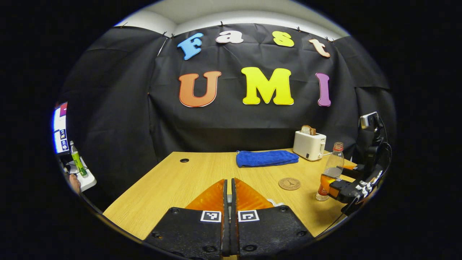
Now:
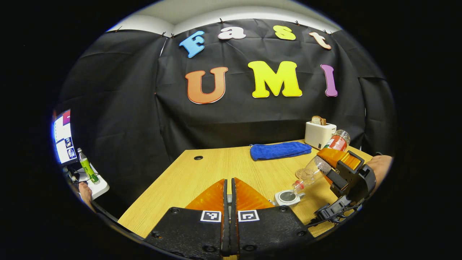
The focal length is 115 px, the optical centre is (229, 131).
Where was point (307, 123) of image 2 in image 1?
[296, 132]
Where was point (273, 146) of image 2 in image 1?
[259, 153]
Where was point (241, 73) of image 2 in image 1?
[233, 78]
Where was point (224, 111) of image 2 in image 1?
[213, 115]
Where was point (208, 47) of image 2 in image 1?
[204, 50]
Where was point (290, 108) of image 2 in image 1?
[280, 116]
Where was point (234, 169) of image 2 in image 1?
[218, 174]
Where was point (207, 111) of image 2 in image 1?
[197, 114]
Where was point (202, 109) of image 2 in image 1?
[192, 112]
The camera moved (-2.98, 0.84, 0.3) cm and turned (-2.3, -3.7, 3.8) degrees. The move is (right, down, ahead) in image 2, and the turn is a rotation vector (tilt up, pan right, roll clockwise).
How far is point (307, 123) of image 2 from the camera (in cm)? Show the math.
Match in image 1: (296, 132)
Lens distortion: too large to triangulate
Estimated depth ~ 63.6 cm
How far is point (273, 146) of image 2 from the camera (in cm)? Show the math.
Match in image 1: (259, 153)
Lens distortion: small
Without the rotation = (259, 153) rotated by (2.3, 3.7, -3.8) degrees = (268, 146)
Disparity in x = 268 - 273 = -5 px, too small to triangulate
Estimated depth ~ 64.0 cm
